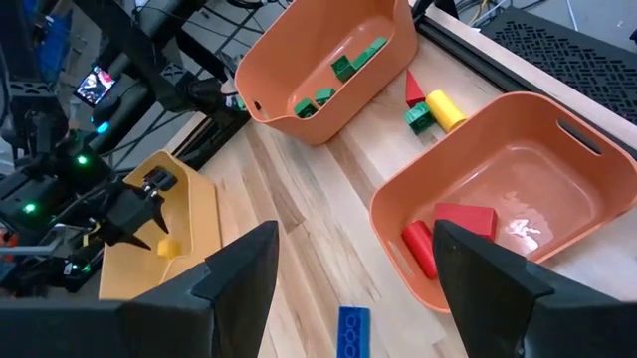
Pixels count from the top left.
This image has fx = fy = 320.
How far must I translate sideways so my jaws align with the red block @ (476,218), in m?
Right: 0.149 m.
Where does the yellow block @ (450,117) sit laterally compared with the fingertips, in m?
Right: 0.146 m.
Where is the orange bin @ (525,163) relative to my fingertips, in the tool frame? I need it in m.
Right: 0.212 m / down: 0.050 m / forward: 0.241 m.
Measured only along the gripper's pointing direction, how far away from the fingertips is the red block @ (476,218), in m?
0.204 m.
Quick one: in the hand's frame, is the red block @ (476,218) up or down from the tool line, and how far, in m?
Down: 0.098 m.
